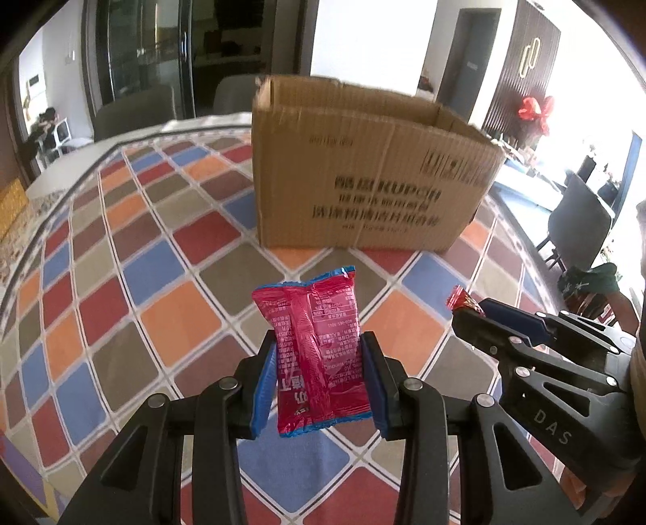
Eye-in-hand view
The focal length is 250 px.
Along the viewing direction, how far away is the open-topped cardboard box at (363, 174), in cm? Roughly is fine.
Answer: Maybe 19 cm.
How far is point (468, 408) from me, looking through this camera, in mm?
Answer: 66 mm, roughly.
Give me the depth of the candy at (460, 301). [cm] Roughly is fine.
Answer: Around 14 cm.
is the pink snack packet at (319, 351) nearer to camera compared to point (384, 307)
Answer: yes
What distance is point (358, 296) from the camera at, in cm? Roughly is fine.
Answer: Roughly 24 cm from the viewpoint.
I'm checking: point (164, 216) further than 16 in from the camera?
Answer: no
